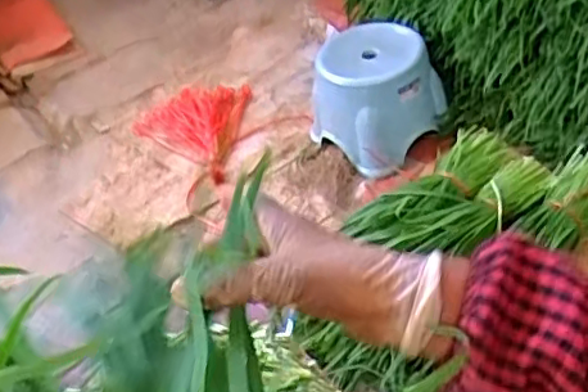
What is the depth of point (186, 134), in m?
1.462
